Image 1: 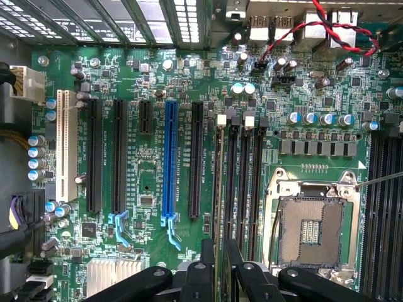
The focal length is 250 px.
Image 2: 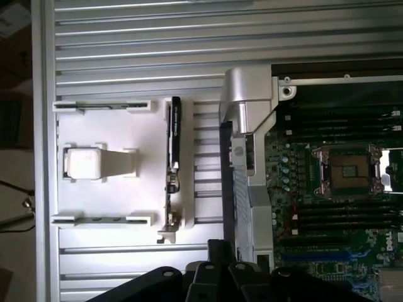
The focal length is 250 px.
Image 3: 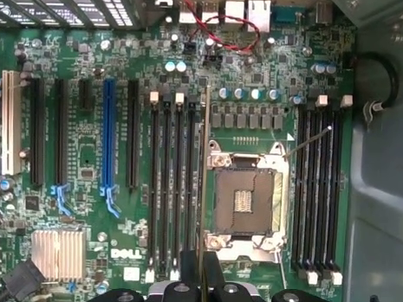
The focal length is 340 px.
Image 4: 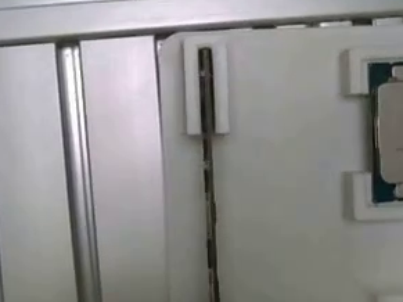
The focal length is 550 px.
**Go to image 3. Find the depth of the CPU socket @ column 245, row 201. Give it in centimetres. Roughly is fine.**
30 cm

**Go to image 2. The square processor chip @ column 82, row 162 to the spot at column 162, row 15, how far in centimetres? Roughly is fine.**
28 cm

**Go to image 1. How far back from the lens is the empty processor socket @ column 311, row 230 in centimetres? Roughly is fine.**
20 cm

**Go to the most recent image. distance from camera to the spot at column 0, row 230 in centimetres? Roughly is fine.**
22 cm

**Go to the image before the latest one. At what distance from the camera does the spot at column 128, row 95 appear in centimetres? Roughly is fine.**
28 cm

